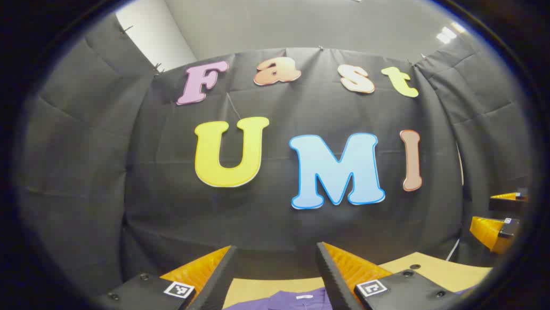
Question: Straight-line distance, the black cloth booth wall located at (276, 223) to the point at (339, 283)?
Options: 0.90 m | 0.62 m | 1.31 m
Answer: 0.62 m

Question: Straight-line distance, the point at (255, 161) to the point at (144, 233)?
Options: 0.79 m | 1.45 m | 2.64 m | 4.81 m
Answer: 0.79 m

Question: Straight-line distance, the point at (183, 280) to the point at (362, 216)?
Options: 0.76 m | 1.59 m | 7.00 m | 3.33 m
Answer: 0.76 m

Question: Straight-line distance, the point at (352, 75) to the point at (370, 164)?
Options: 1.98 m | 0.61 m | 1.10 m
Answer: 0.61 m

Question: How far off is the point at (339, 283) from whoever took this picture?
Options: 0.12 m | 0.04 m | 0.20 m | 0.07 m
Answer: 0.07 m

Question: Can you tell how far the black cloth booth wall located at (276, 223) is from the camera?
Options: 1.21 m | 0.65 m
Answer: 0.65 m

